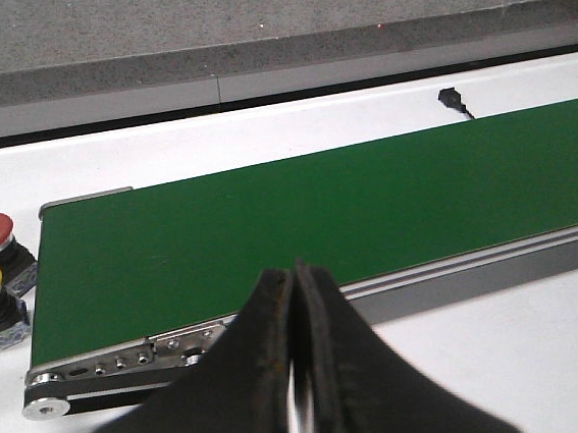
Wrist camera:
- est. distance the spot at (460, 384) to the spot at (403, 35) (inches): 16
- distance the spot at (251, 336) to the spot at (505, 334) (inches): 16
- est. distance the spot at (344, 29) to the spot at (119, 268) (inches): 15
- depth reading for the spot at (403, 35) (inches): 24
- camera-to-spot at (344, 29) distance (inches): 23
